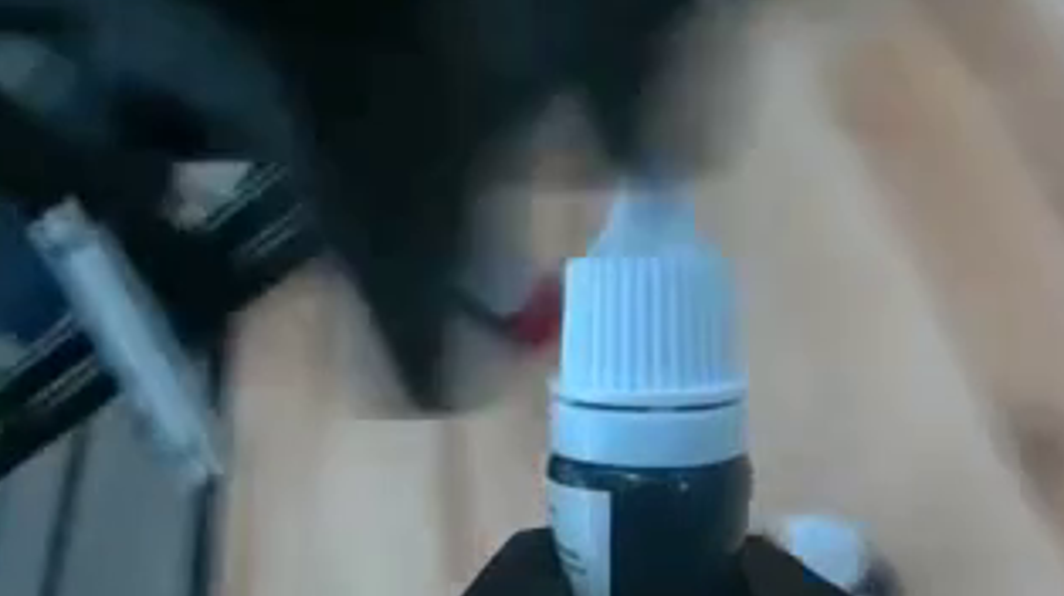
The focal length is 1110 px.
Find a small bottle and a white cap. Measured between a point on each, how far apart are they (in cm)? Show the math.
Small bottle: pixel (648, 465), depth: about 9.3 cm
White cap: pixel (648, 292), depth: about 9.4 cm
Difference across the image: about 1.5 cm
Depth difference = 9.4 - 9.3 = 0.1 cm
Total distance = sqrt(difference across the image^2 + depth difference^2) = sqrt(1.5^2 + 0.1^2) = 1.5 cm
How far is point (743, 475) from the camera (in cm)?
9.8
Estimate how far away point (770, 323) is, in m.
0.371
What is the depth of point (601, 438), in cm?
9.4
